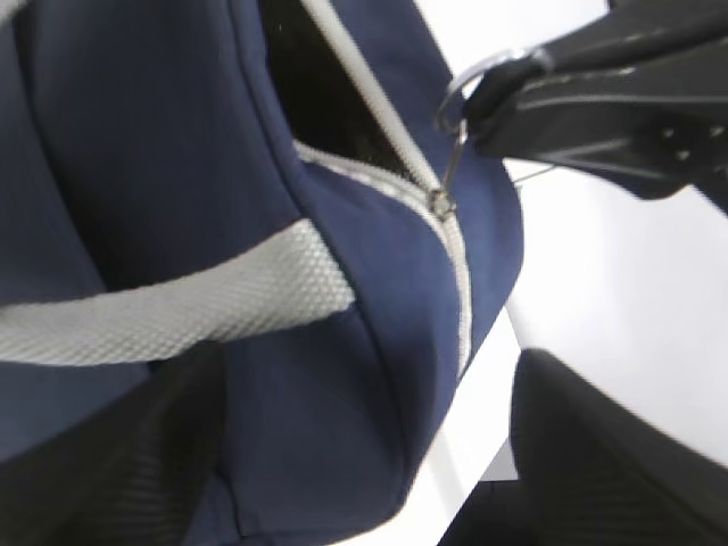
Find which of the point at (89, 471) and the point at (560, 257) lies farther from the camera. point at (560, 257)
Find which of the point at (569, 295) and the point at (719, 472) lies farther from the camera. point at (569, 295)
Please report the distance between the lens and the point at (703, 367). In inches, please. Leave out the unit. 27.2
The point at (563, 340) — depth (inches)? Leave out the unit. 29.6
What's the distance from my viewpoint to the point at (660, 394) (inches)? Leave out the unit. 28.4
what is distance between the point at (660, 394) and the point at (560, 257)
In inches, please. Leave out the unit. 8.4
